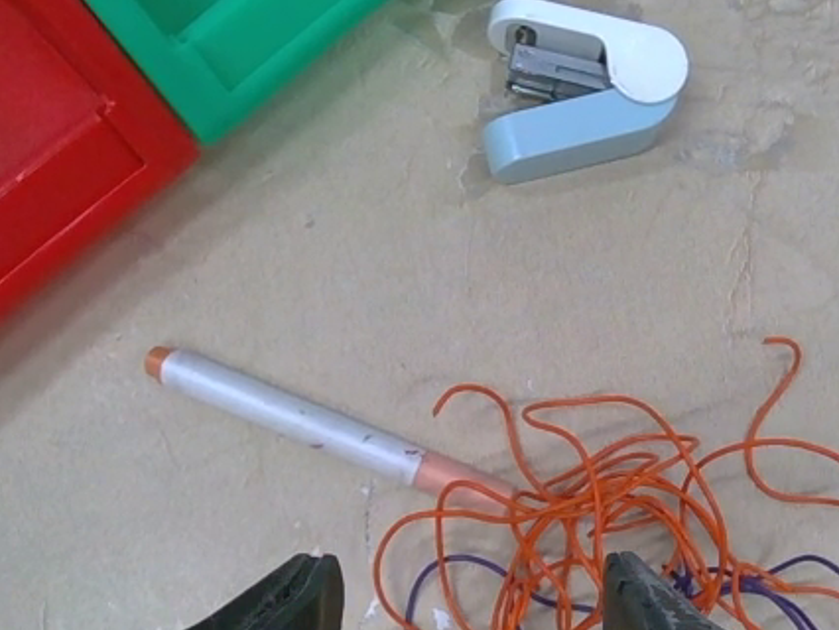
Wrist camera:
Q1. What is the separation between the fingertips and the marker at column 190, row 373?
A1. Looks like 154 mm.

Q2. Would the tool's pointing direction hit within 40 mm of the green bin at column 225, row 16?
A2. no

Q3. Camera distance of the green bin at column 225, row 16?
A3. About 240 mm from the camera.

